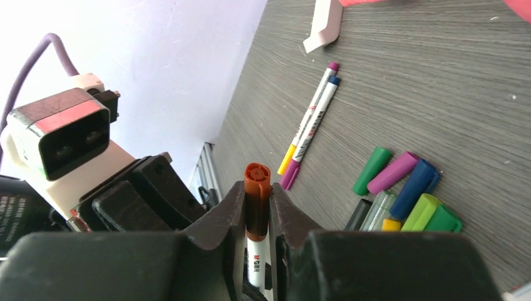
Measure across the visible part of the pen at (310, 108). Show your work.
Actual span ≈ 14.0 cm
Edge pixels: (278, 172), (335, 62)
Span in pixels = √((335 - 278)² + (172 - 62)²) = 124 px
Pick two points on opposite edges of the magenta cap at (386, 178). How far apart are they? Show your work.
Actual span ≈ 4.2 cm
Edge pixels: (370, 191), (415, 155)
Span in pixels = √((415 - 370)² + (191 - 155)²) = 58 px
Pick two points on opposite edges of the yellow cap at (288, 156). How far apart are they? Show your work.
Actual span ≈ 4.0 cm
Edge pixels: (279, 174), (294, 145)
Span in pixels = √((294 - 279)² + (174 - 145)²) = 33 px
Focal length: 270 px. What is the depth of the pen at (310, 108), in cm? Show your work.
Distance from the camera = focal length · actual span / span in pixels = 270 · 14.0 / 124 = 30.5 cm
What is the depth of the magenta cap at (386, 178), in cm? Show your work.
Distance from the camera = focal length · actual span / span in pixels = 270 · 4.2 / 58 = 19.6 cm
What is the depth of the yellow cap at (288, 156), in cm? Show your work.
Distance from the camera = focal length · actual span / span in pixels = 270 · 4.0 / 33 = 32.7 cm
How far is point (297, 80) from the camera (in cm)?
36.3
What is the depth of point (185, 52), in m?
0.64
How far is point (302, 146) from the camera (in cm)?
30.0
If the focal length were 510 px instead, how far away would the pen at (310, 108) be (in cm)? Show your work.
Distance from the camera = focal length · actual span / span in pixels = 510 · 14.0 / 124 = 57.6 cm
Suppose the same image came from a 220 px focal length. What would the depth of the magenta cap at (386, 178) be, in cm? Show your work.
Distance from the camera = focal length · actual span / span in pixels = 220 · 4.2 / 58 = 15.9 cm
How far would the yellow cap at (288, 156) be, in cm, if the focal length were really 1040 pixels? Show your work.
Distance from the camera = focal length · actual span / span in pixels = 1040 · 4.0 / 33 = 126.1 cm
